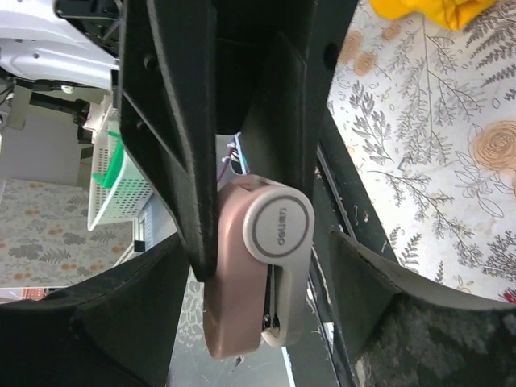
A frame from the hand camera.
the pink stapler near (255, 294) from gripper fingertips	0.05 meters
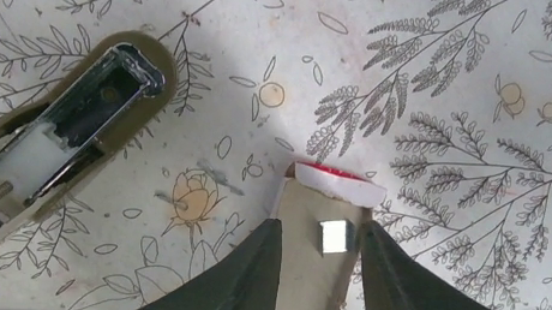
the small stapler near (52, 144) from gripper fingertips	0.08 meters
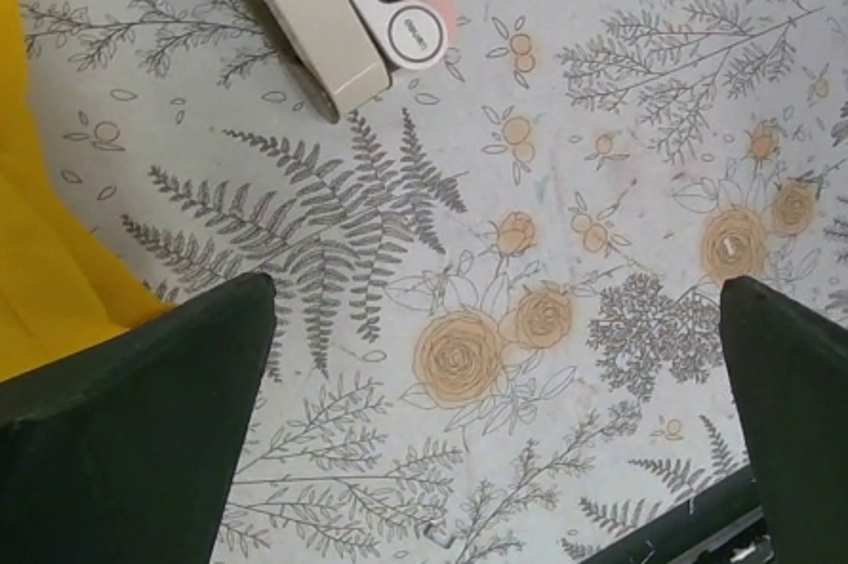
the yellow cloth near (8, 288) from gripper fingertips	0.13 meters
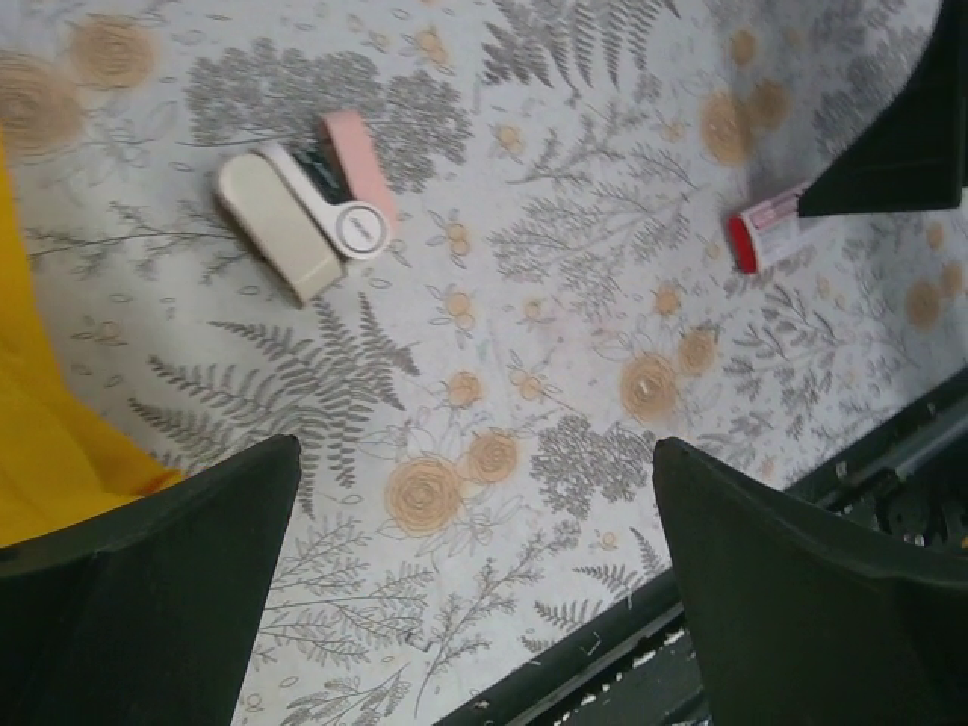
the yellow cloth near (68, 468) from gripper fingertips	0.13 meters
